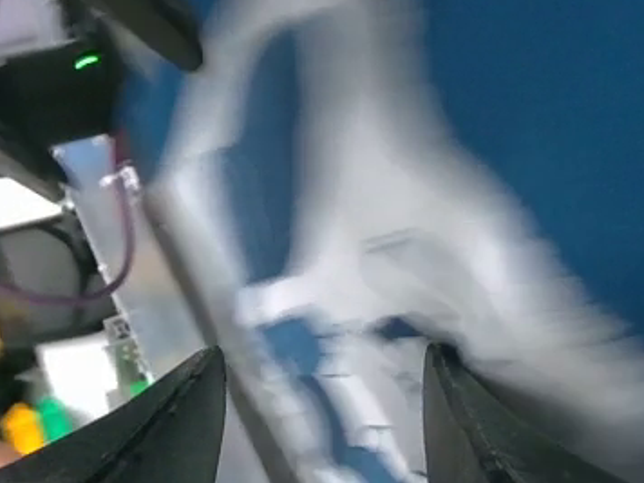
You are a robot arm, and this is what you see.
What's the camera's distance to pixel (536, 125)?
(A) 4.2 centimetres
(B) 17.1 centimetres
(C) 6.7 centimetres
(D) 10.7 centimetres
(D) 10.7 centimetres
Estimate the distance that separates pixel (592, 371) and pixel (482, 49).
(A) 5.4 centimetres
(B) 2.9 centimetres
(A) 5.4 centimetres
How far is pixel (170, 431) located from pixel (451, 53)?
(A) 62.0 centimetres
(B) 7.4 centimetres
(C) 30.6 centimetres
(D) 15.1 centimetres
(B) 7.4 centimetres
